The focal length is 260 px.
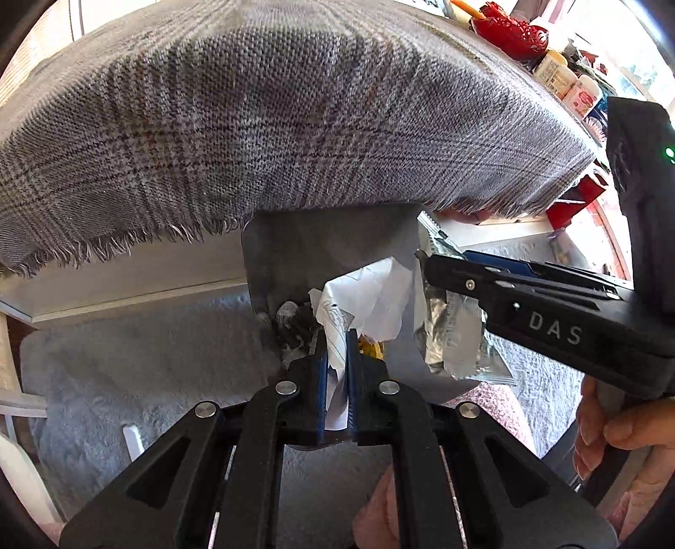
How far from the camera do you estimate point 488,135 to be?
6.56 inches

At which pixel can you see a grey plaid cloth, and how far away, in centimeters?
(274,126), 12.5 centimeters

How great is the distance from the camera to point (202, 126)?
0.107 meters

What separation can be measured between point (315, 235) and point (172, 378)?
1.094 ft

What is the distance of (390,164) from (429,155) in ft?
0.113

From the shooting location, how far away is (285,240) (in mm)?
207

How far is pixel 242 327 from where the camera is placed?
0.384 meters

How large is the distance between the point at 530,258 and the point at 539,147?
555 millimetres

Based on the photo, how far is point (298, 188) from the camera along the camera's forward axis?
0.184 meters

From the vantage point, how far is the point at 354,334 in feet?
0.360

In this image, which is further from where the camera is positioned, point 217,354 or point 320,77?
point 217,354

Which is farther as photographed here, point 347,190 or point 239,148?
point 347,190

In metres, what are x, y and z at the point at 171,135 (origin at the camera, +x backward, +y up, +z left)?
(-0.103, 0.073, 0.089)

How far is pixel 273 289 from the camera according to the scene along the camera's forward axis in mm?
191

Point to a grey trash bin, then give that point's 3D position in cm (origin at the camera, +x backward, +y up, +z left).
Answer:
[295, 253], at (-20.5, 1.5, 3.5)

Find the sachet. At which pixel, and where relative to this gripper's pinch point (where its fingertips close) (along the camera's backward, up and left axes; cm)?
[456, 338], offset (-0.2, -0.2, -6.7)

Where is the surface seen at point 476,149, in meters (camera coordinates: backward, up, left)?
(-0.184, 0.106, -0.119)

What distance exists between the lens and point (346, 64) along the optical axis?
98 mm

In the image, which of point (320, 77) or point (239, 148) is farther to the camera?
point (239, 148)

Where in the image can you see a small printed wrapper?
(287, 310)

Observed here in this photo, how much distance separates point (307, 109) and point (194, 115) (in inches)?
2.37
